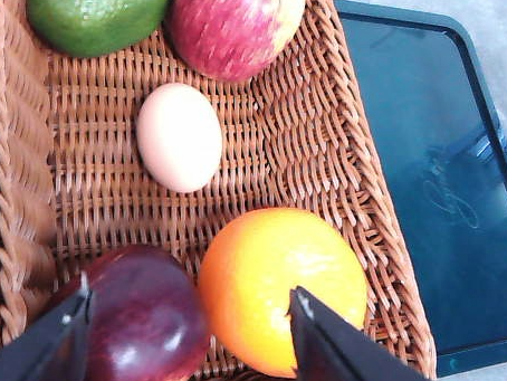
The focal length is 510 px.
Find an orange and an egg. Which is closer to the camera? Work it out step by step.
Orange: pixel (269, 251), depth ≈ 22.3 cm
Egg: pixel (178, 129), depth ≈ 25.4 cm
Depths: 22.3 < 25.4
Answer: orange
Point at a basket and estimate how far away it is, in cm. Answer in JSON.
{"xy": [64, 190], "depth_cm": 25.6}
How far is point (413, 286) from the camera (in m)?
0.249
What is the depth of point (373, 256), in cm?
26.0
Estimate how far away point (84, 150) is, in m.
0.268
